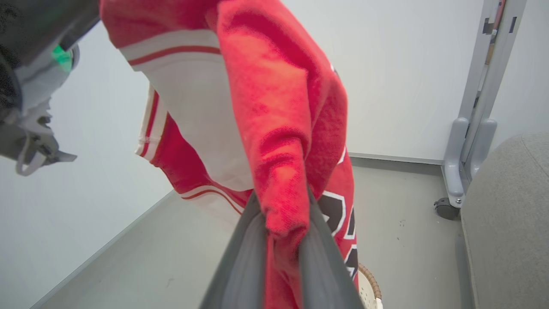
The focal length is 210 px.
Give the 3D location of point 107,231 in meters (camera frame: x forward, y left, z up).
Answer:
(0.701, 0.568, -0.268)

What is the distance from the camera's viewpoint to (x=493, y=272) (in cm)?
30.0

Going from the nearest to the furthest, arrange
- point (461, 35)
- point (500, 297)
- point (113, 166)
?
point (500, 297) < point (461, 35) < point (113, 166)

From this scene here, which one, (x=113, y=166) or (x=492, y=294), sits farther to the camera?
(x=113, y=166)

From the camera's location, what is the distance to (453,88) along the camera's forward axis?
1.920 ft

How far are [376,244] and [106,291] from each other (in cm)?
82.4

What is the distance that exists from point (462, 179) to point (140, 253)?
1084mm

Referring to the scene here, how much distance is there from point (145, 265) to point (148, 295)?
117 mm

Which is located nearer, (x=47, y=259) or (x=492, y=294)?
(x=492, y=294)

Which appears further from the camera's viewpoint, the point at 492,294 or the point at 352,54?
the point at 352,54

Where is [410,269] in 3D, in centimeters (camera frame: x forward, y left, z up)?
(50.7, -33.7, -28.6)

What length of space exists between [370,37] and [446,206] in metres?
0.54

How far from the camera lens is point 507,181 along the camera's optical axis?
1.073 feet

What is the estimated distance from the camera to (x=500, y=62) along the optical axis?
1.665 ft

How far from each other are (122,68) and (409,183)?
103.1 centimetres

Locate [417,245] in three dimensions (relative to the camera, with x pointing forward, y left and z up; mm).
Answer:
(552, -386, -245)

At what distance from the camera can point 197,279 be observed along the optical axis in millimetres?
606

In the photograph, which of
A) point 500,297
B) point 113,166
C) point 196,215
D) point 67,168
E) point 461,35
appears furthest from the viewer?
point 196,215

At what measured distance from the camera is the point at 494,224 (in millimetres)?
325

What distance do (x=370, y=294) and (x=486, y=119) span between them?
59.8cm

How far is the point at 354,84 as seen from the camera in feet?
2.30

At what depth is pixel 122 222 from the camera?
2.406ft

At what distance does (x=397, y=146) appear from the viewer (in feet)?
2.44
